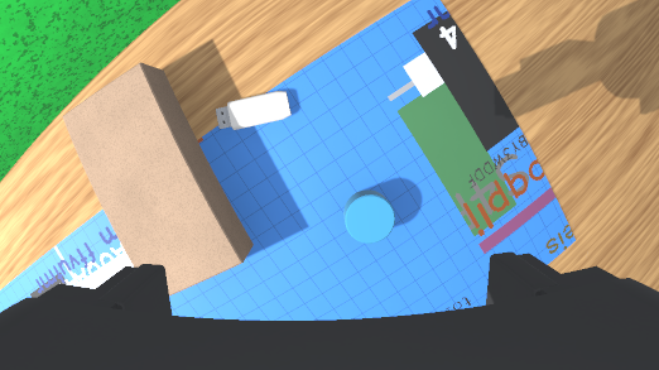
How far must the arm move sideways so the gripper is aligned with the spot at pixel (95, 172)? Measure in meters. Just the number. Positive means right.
-0.150
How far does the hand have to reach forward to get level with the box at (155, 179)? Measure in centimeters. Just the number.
11.6
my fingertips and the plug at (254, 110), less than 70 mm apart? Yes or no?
no
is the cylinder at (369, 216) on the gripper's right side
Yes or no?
yes
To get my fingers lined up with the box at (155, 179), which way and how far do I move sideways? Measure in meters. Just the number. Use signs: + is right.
-0.105
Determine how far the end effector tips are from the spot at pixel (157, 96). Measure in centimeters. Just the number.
17.3
